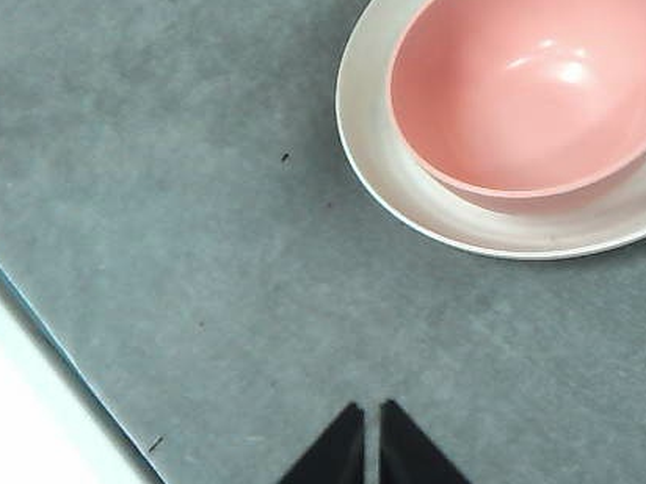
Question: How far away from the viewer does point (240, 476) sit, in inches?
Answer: 12.3 in.

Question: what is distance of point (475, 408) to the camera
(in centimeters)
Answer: 28.8 cm.

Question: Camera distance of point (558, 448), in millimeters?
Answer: 269 mm.

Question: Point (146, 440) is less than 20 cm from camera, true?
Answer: No.

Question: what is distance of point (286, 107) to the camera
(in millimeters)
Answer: 396 mm.

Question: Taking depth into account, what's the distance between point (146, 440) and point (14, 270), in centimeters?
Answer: 14.2 cm.

